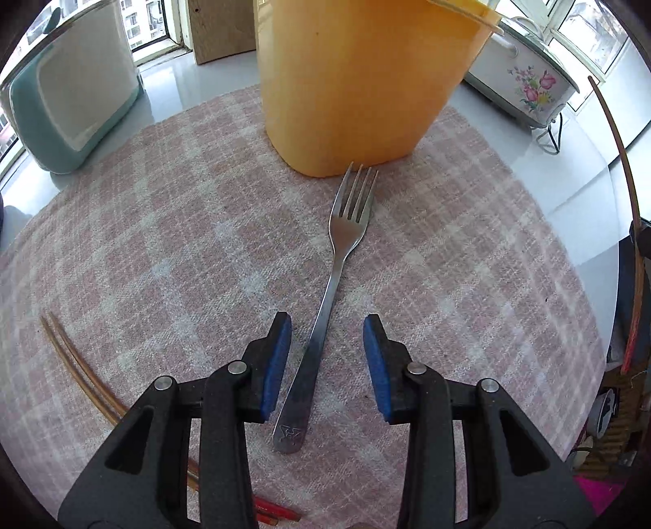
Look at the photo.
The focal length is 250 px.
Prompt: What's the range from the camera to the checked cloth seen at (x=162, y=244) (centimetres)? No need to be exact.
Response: Close to 13cm.

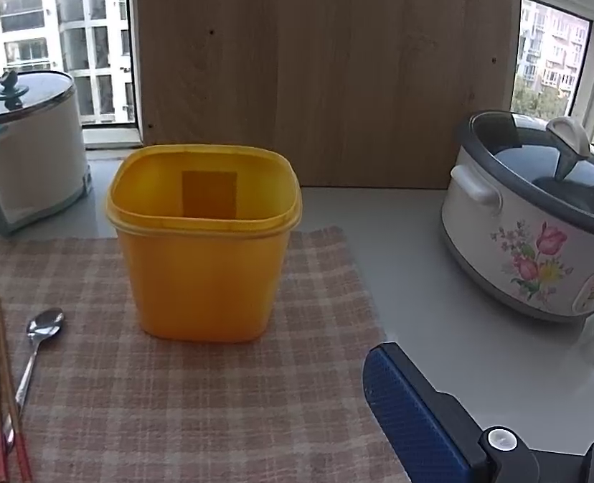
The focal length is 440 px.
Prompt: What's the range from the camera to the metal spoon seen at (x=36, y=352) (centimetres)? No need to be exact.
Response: Close to 33cm.

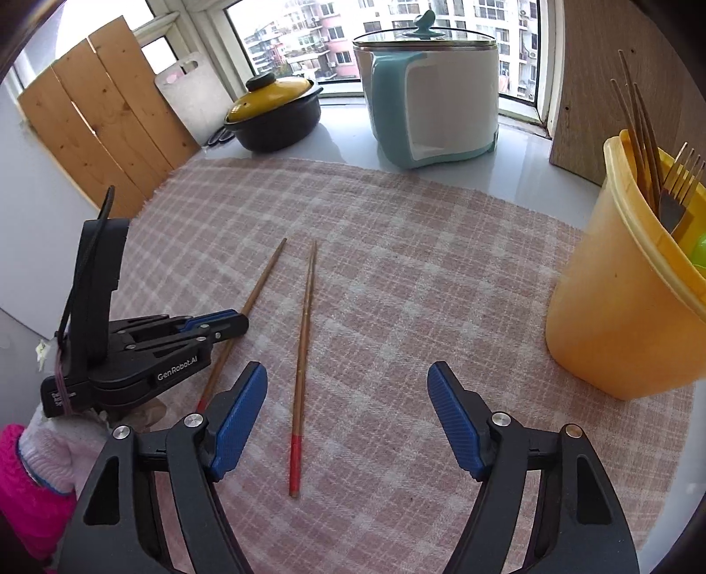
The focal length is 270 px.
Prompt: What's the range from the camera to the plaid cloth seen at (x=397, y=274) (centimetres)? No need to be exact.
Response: Close to 22cm.

